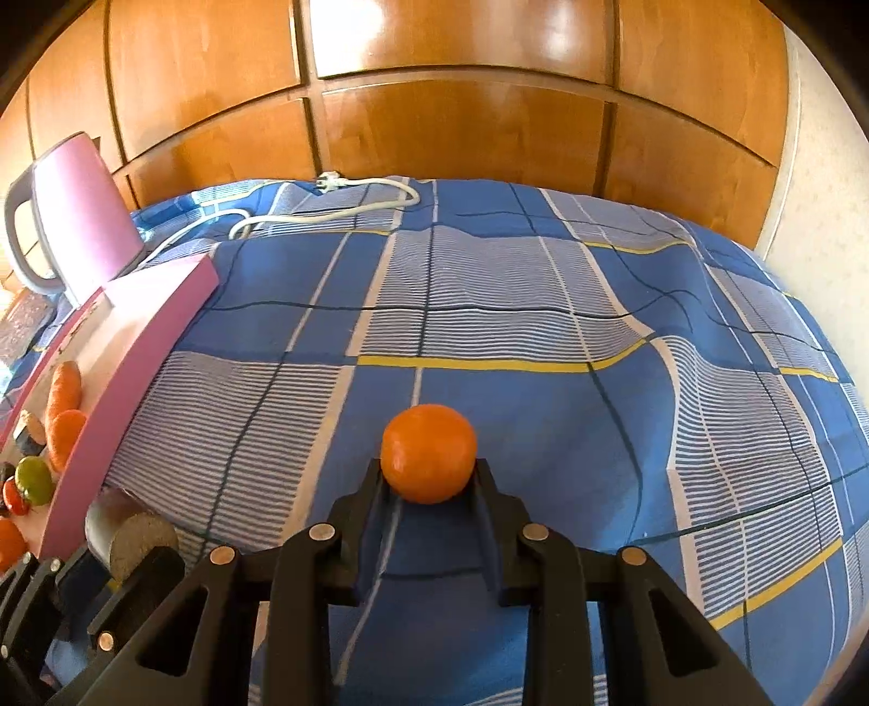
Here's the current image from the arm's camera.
### Is the orange near x=429, y=445 more than 60 mm wide?
(1) No
(2) Yes
(1)

### left or right: which way must the blue checked cloth near x=641, y=383 shift to be centred horizontally in the frame?
(1) left
(2) right
(1)

### Horizontally in the image, is the orange near x=429, y=445 on the left or the right of the blue checked cloth near x=641, y=383?
(1) right
(2) left
(2)

